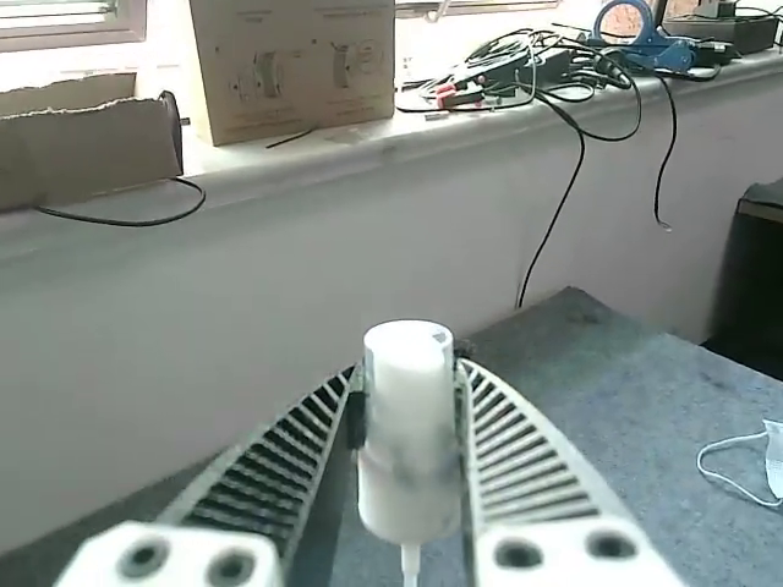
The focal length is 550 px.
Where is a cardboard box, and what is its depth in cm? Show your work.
Position in the image: (278, 66)
Endpoints: (190, 72), (393, 72)
Span in pixels = 393 - 190 = 203 px
Actual span: about 17.5 cm
Distance from the camera = focal length * actual span / span in pixels = 550 * 17.5 / 203 = 47.4 cm
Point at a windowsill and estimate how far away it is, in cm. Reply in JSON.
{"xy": [235, 174], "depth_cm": 40.7}
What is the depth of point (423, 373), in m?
0.12
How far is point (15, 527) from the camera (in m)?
0.42
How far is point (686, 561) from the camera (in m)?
0.41
